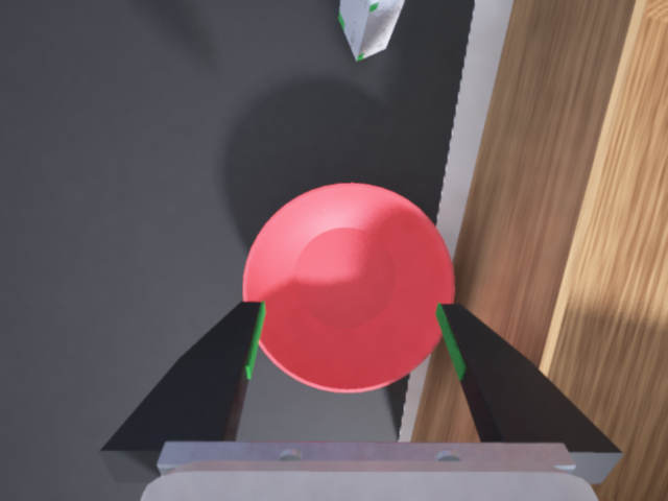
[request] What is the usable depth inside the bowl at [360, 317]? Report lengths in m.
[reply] 0.04
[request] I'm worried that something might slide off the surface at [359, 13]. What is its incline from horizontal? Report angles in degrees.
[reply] 90
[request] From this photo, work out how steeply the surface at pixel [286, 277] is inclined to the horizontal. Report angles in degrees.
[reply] 34
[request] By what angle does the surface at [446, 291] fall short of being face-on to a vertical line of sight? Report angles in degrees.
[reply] 84
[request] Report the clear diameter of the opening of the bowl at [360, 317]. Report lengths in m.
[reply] 0.10
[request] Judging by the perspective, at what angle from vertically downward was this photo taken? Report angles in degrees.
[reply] 6
